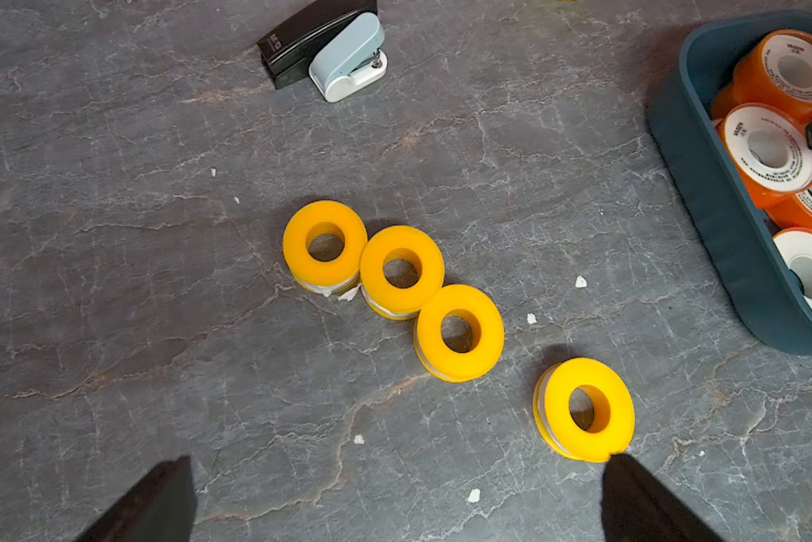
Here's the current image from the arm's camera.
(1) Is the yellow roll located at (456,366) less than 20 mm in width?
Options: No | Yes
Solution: No
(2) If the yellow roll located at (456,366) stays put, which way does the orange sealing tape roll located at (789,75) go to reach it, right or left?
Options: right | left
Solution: left
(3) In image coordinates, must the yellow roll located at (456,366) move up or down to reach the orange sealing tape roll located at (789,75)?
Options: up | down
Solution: up
